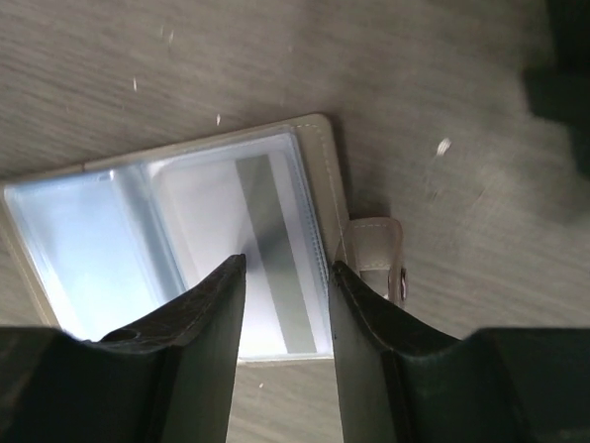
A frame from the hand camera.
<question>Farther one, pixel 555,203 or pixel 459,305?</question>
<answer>Pixel 459,305</answer>
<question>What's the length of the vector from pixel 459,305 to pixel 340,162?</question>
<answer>0.073 m</answer>
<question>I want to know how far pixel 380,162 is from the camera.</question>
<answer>0.136 m</answer>
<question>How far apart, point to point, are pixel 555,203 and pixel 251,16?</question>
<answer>0.119 m</answer>
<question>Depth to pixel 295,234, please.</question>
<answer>0.149 m</answer>
